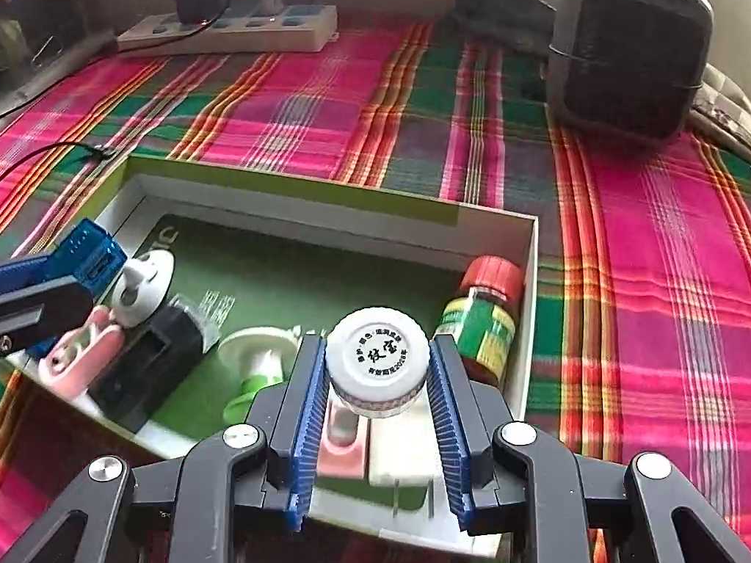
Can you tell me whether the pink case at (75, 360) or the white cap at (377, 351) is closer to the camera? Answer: white cap
